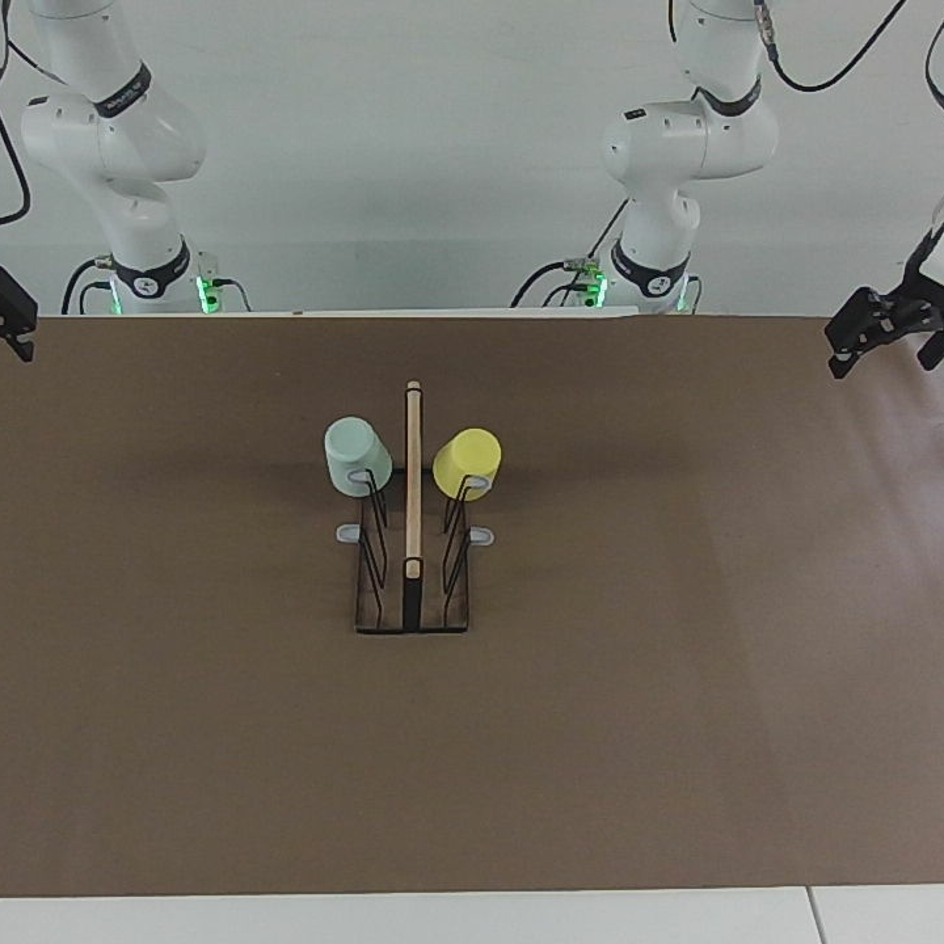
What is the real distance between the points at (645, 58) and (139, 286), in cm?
105.7
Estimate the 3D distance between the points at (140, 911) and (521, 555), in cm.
56.2
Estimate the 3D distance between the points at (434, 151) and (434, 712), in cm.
124.8
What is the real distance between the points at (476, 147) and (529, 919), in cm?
145.5
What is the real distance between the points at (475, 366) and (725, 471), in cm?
38.1
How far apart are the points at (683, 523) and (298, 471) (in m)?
0.509
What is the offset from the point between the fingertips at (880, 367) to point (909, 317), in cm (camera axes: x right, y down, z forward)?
-2.3, -3.2, -8.2
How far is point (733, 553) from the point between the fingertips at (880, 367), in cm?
31.4
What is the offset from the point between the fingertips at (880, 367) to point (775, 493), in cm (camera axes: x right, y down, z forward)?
3.1, 12.9, 28.9
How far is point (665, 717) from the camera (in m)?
0.893
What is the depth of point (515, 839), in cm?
81.6
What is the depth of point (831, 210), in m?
1.873
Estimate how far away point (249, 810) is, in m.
0.827
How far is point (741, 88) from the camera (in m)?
1.051
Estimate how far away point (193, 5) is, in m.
1.445
